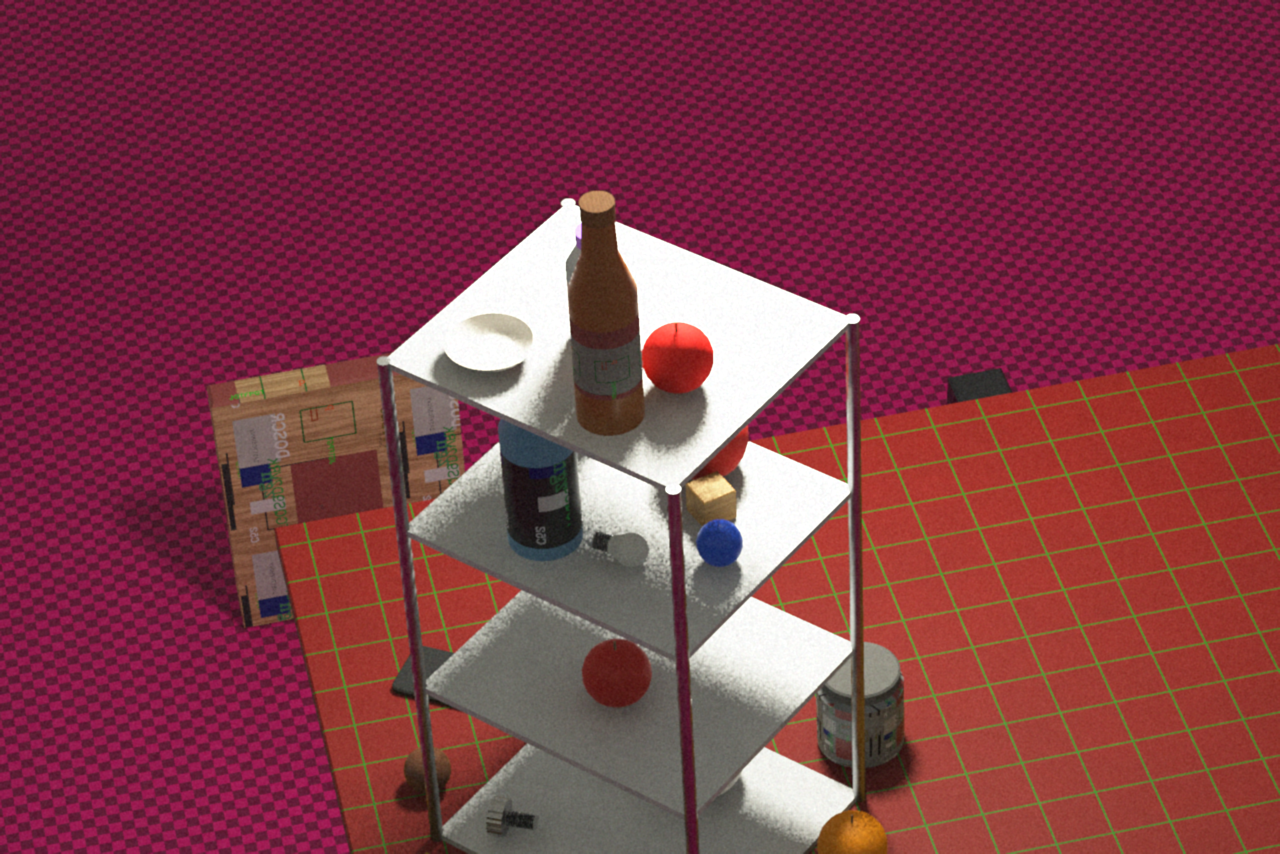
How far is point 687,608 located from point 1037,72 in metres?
2.933

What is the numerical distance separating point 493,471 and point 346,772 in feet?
1.457

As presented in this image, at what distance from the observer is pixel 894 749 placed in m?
4.024

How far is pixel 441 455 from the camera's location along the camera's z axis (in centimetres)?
538.4

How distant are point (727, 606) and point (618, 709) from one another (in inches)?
9.45

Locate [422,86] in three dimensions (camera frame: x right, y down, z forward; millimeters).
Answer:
(-346, -542, 6450)

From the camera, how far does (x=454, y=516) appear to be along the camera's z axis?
3.730 m

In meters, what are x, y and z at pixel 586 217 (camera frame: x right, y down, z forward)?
(-0.044, -0.174, 3.367)

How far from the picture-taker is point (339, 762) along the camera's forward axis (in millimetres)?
4069

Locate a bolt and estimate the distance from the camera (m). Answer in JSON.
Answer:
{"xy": [507, 817], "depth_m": 3.956}

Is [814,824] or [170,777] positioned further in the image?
[170,777]

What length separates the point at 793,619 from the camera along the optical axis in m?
3.895

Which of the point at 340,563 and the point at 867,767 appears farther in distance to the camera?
the point at 340,563

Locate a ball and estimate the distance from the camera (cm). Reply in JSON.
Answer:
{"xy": [719, 543], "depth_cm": 363.2}

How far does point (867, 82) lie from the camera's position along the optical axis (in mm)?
6403

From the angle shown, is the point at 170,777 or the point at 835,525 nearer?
the point at 835,525

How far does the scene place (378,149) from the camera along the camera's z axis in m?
6.326

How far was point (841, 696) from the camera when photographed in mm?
3969

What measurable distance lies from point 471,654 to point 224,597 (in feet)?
5.655
